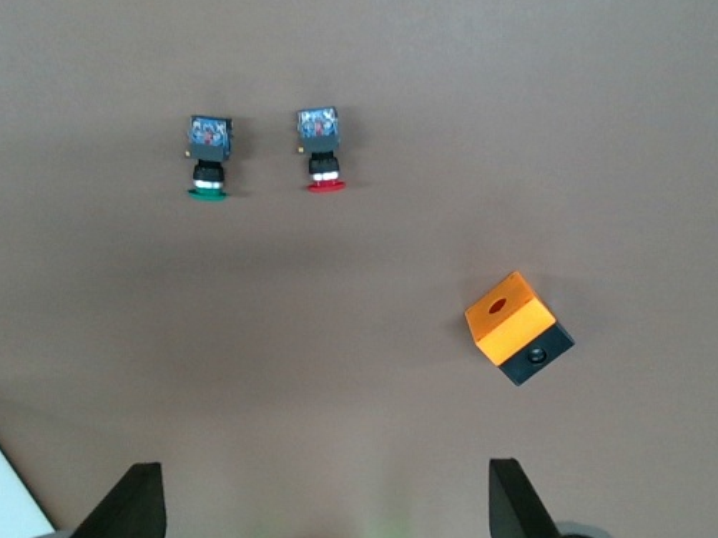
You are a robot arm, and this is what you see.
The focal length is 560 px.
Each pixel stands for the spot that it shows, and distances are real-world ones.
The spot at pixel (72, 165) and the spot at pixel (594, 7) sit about 20.4in from each other.
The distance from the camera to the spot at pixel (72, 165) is 21.8in.
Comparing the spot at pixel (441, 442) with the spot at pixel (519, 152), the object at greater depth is the spot at pixel (441, 442).
